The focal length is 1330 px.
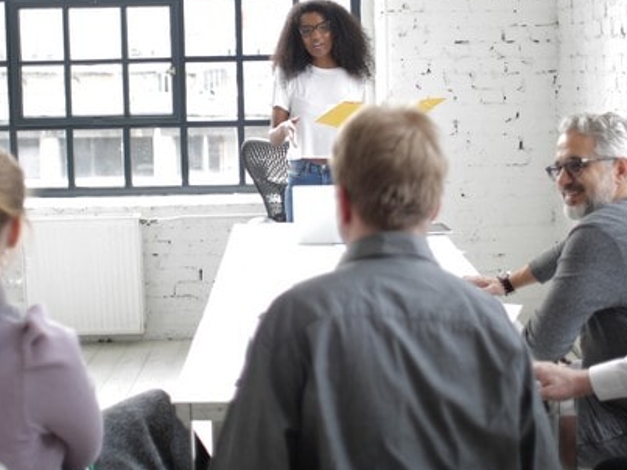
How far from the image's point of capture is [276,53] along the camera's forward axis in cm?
557

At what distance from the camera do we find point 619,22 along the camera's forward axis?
538cm

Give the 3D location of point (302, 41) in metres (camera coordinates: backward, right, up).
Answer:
(-5.49, -0.04, 0.80)

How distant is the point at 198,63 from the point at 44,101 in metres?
0.82

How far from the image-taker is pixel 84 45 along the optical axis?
22.3 ft

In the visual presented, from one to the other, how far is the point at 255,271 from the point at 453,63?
288cm

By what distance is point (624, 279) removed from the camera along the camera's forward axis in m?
2.97

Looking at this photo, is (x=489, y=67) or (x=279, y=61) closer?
(x=279, y=61)

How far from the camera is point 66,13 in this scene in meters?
6.78

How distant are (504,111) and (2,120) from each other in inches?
101

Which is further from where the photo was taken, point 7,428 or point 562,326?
point 562,326

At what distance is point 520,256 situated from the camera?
21.6ft

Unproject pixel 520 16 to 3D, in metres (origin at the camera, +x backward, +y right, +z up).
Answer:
(-6.50, 1.01, 1.06)

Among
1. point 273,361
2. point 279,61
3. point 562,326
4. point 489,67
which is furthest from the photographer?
point 489,67

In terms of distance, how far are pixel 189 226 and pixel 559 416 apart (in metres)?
4.17

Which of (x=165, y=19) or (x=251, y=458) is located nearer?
(x=251, y=458)

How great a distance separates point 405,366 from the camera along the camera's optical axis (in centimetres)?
201

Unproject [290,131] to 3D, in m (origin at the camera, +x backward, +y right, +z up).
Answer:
(-5.30, -0.09, 0.41)

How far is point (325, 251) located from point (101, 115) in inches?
114

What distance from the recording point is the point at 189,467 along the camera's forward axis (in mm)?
2696

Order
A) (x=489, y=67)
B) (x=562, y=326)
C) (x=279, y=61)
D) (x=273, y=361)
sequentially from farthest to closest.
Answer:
(x=489, y=67), (x=279, y=61), (x=562, y=326), (x=273, y=361)

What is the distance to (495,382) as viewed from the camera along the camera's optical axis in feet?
6.74

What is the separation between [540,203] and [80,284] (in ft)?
7.59
